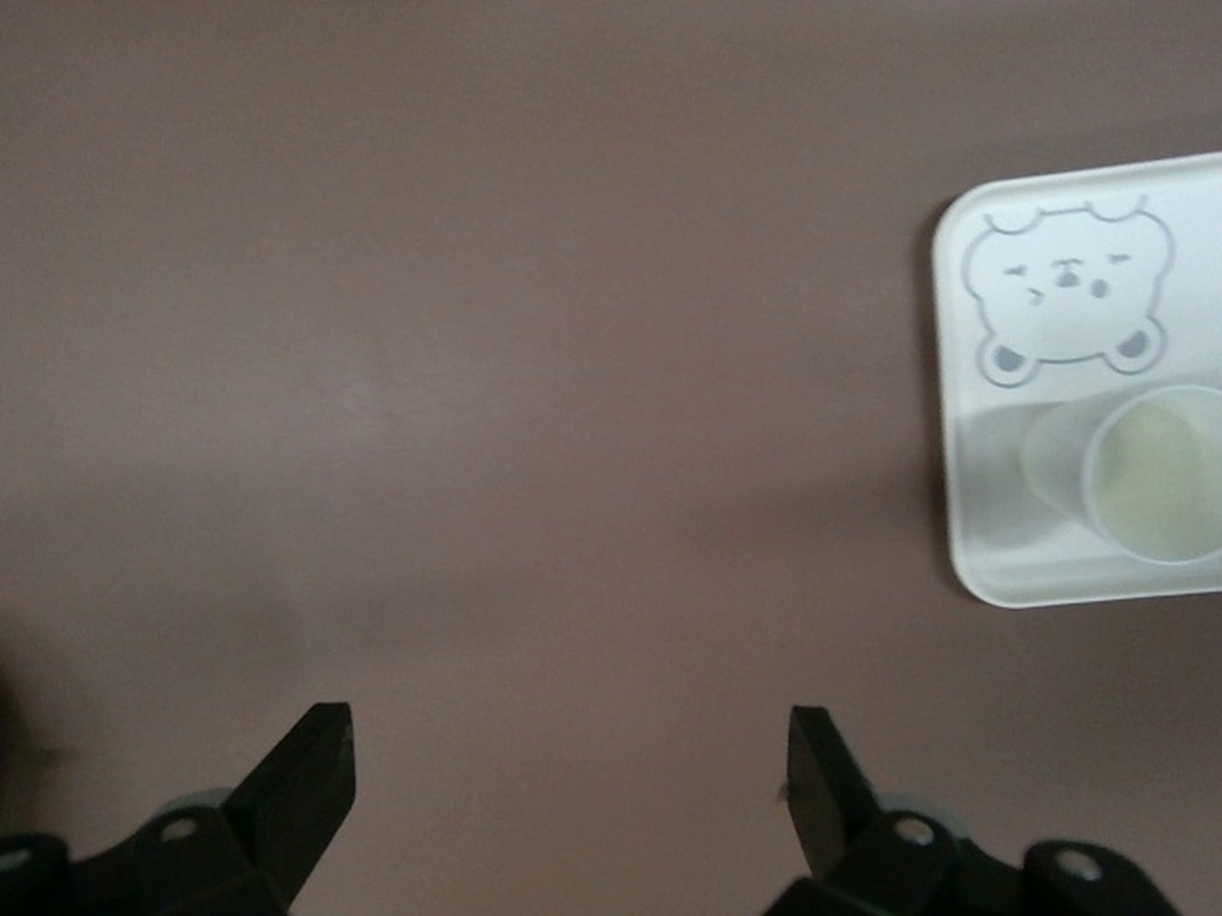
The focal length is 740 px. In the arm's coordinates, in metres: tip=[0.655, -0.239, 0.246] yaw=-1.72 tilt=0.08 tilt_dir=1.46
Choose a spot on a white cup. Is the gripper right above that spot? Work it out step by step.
White cup: pixel (1127, 462)
Going straight down, the gripper lands at: (635, 535)
Gap right in the picture ≈ 0.259 m
Gap up in the picture ≈ 0.038 m
Picture right, in the arm's axes = (cos(yaw), sin(yaw)) = (cos(-1.72), sin(-1.72)) = (-0.149, -0.989)
Picture up, in the arm's axes = (-sin(yaw), cos(yaw)) = (0.989, -0.149)
Move = gap right × picture right + gap up × picture up = 0.259 × (-0.149, -0.989) + 0.038 × (0.989, -0.149) = (-0.001, -0.262) m
New position = tip + move = (0.655, -0.239) + (-0.001, -0.262) = (0.654, -0.501) m
Length of the move = √((-0.001)² + (-0.262)²) = 0.262 m
Lined up (within 0.02 m)? 0.262 ≥ 0.02, so no
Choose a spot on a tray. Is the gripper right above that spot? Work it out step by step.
Tray: pixel (1114, 247)
Going straight down, the gripper lands at: (635, 535)
Gap right in the picture ≈ 0.248 m
Gap up in the picture ≈ 0.148 m
Picture right, in the arm's axes = (cos(yaw), sin(yaw)) = (cos(-1.72), sin(-1.72)) = (-0.149, -0.989)
Picture up, in the arm's axes = (-sin(yaw), cos(yaw)) = (0.989, -0.149)
Move = gap right × picture right + gap up × picture up = 0.248 × (-0.149, -0.989) + 0.148 × (0.989, -0.149) = (0.109, -0.267) m
New position = tip + move = (0.655, -0.239) + (0.109, -0.267) = (0.764, -0.506) m
Length of the move = √(0.109² + (-0.267)²) = 0.288 m
Lined up (within 0.02 m)? 0.288 ≥ 0.02, so no
